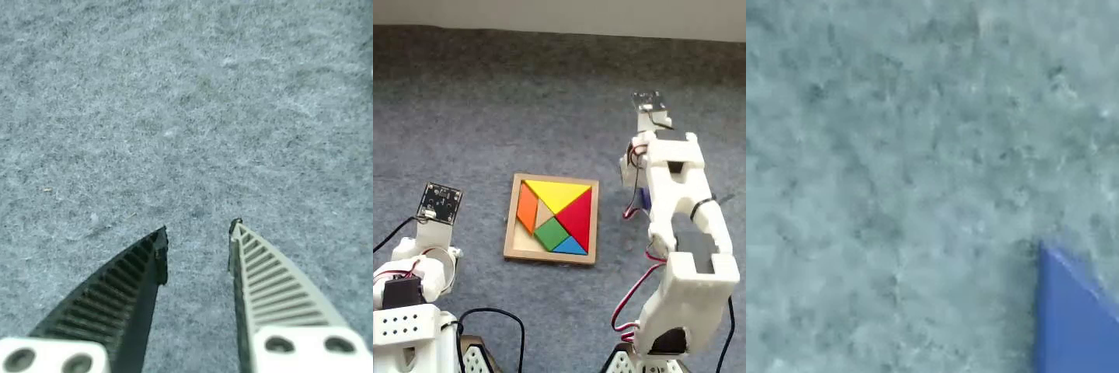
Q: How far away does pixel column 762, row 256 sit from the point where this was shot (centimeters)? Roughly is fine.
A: The camera is 13 cm from pixel column 762, row 256.
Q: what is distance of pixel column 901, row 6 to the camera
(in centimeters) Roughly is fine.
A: Maybe 13 cm.
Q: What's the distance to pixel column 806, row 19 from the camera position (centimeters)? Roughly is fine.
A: 13 cm from the camera.
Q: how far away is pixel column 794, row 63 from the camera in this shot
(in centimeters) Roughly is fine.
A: It's 13 cm away.
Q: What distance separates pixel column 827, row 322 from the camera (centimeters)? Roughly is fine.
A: Estimated at 13 cm.
